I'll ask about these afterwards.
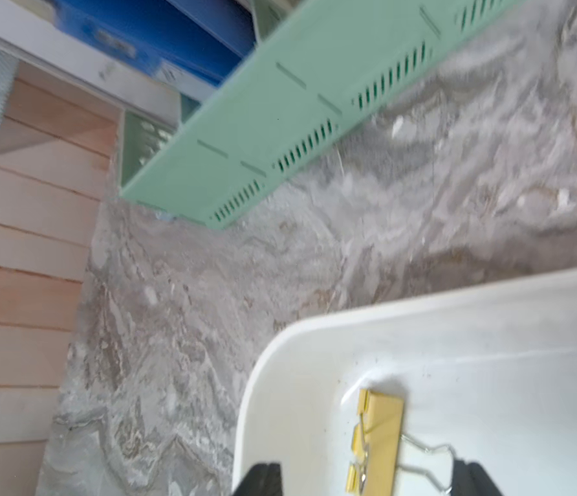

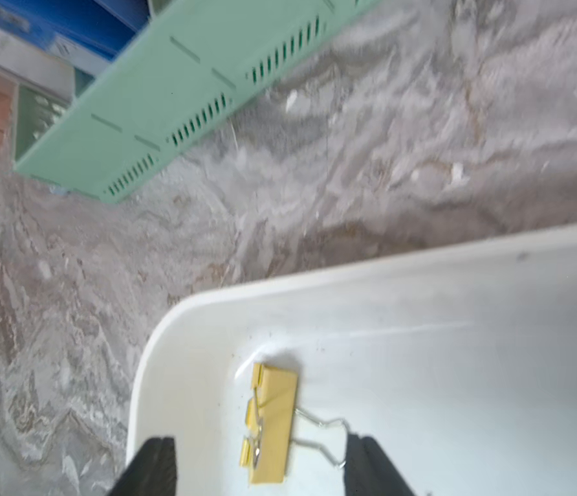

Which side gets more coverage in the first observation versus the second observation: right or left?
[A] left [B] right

A

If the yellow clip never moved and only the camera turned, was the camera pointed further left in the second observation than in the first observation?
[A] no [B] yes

A

